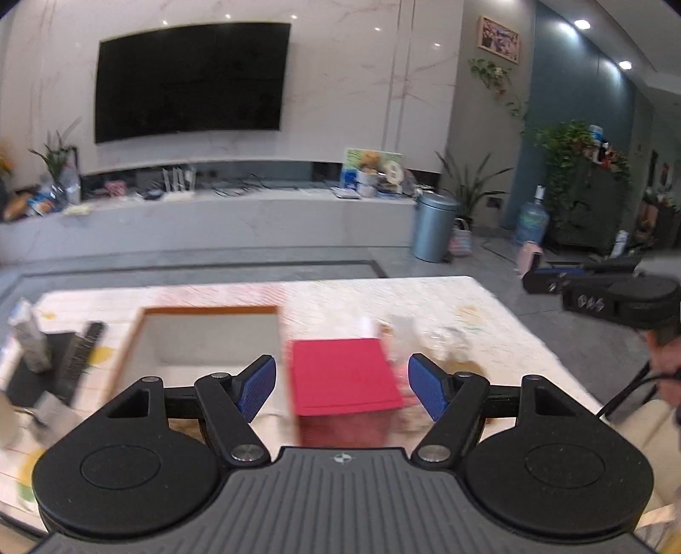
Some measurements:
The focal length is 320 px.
the spot at (334, 439) camera distance (metres): 0.32
the spot at (565, 361) observed depth (metres): 1.18
measured distance the spot at (389, 266) to the spot at (304, 430) (metres): 1.55
depth offset the spot at (457, 254) relative to the spot at (304, 430) (metres): 1.73
less depth (the spot at (423, 208) vs the spot at (244, 61)): spot at (244, 61)
